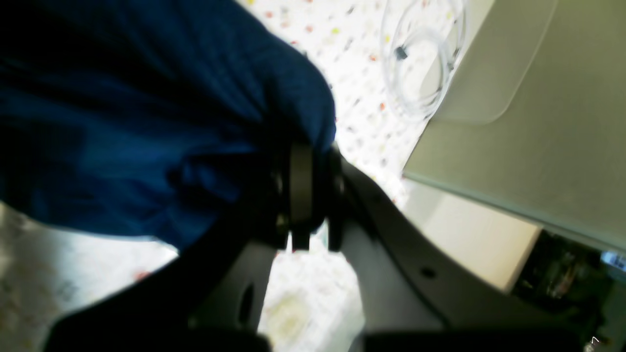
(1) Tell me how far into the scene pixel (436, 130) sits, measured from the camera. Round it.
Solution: 43 centimeters
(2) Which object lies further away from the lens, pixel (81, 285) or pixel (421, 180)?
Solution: Pixel (421, 180)
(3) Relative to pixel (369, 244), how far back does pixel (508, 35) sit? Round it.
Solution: 33 centimeters
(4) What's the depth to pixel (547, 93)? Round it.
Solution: 35 centimeters
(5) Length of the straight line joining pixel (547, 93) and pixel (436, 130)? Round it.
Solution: 14 centimeters
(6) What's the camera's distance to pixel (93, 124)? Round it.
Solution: 16 centimeters
